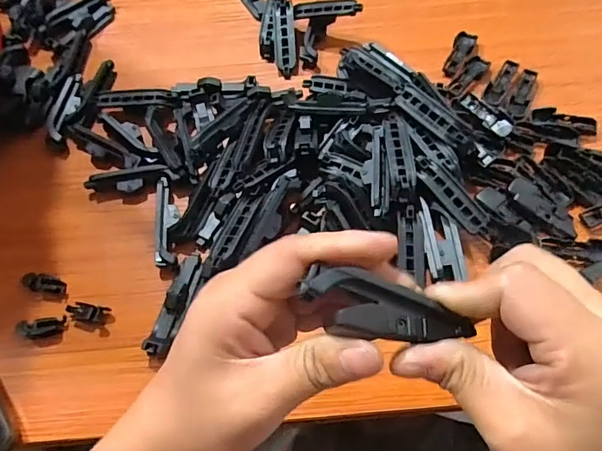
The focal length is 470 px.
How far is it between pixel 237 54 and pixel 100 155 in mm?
154

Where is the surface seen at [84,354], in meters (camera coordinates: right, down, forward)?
(-0.146, 0.087, 0.322)

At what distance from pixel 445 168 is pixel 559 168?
0.325 feet

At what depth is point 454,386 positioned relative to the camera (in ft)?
0.57

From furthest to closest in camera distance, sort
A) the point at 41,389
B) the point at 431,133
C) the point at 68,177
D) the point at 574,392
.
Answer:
the point at 68,177
the point at 431,133
the point at 41,389
the point at 574,392

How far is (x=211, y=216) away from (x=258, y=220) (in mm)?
47

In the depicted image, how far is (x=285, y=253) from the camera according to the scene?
17.7 centimetres

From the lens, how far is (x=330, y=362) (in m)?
0.17

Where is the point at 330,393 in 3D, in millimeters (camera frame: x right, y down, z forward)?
(19, 107, 300)

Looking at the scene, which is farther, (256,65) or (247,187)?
(256,65)

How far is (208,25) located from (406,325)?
0.39m

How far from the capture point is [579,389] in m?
0.15

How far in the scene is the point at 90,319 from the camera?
32.6 centimetres

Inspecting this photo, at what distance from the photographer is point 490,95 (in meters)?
0.40

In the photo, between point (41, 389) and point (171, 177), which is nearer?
point (41, 389)

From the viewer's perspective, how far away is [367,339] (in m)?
0.17

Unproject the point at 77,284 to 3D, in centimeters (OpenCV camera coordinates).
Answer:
(-16.1, 4.3, 34.4)

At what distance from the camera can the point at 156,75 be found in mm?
427

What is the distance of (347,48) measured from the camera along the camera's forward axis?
417 millimetres

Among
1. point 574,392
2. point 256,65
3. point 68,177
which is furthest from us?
point 256,65

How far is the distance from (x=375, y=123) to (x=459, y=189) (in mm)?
88

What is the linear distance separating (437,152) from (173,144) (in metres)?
0.20

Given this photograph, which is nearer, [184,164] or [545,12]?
[184,164]
